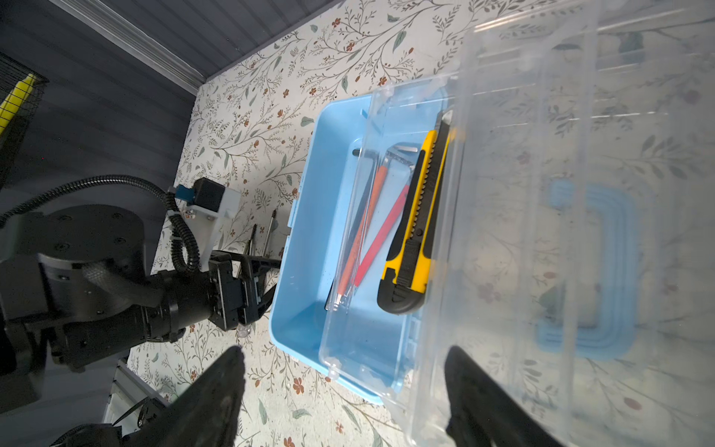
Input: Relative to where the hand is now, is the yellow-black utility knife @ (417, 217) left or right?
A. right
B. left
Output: A.
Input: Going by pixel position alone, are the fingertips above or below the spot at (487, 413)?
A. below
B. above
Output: B.
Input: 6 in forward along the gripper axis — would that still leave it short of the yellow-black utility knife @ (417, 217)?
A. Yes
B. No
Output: B.
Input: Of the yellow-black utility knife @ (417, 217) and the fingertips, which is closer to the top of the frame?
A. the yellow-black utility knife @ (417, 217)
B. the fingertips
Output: A.
